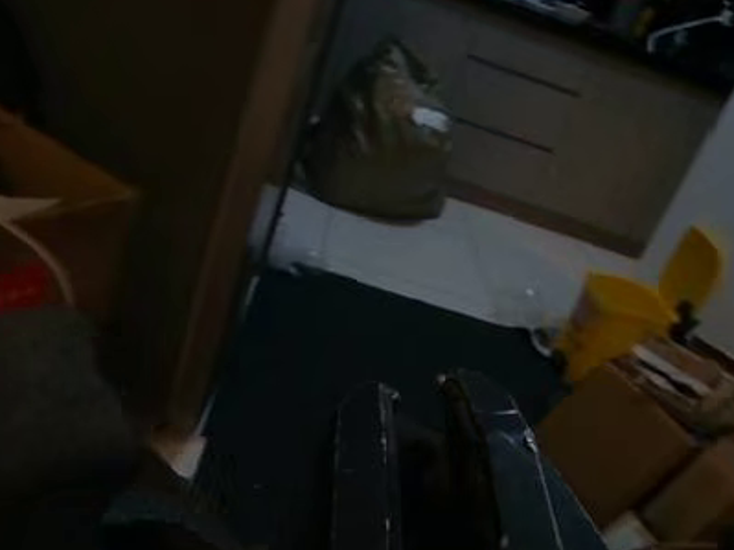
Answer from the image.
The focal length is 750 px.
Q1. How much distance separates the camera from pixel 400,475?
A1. 8.4cm.

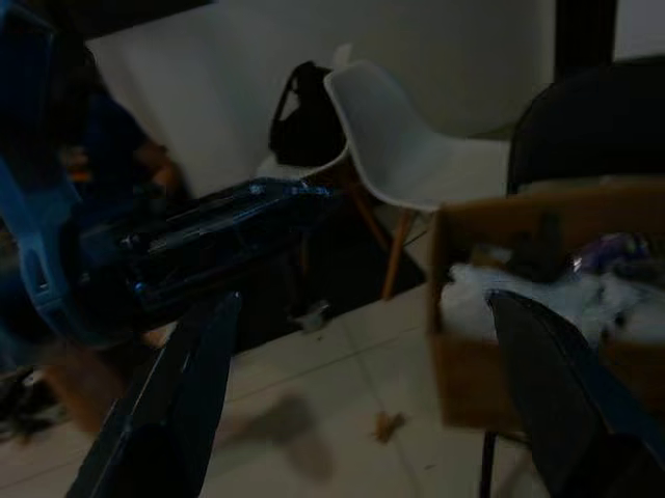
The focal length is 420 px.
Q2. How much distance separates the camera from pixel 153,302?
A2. 14.7cm.

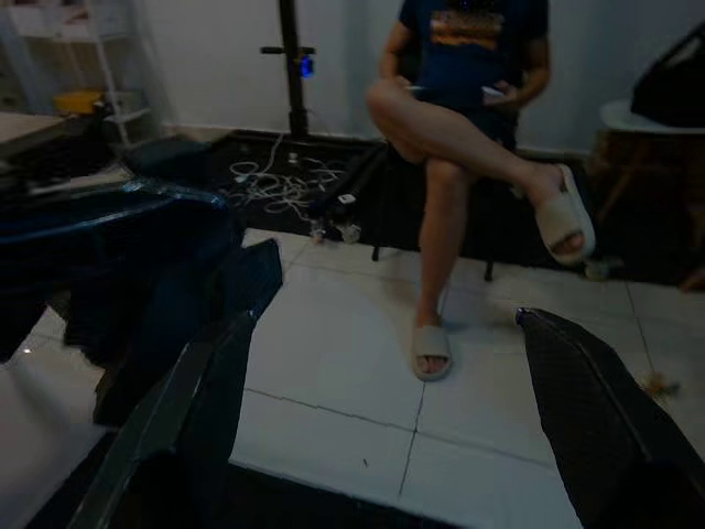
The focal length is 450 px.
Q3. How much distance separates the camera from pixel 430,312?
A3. 115.3cm.

